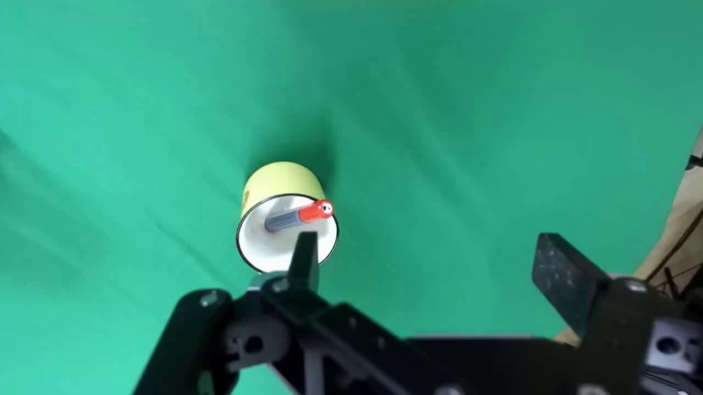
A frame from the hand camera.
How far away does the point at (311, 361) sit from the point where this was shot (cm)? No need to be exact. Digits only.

10

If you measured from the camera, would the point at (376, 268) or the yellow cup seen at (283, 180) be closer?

yellow cup seen at (283, 180)

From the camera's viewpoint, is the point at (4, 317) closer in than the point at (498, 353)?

No

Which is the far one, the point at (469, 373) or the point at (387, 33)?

point at (387, 33)

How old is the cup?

Can't tell from the photo

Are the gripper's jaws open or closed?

Open, spread apart

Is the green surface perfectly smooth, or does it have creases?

It has faint creases

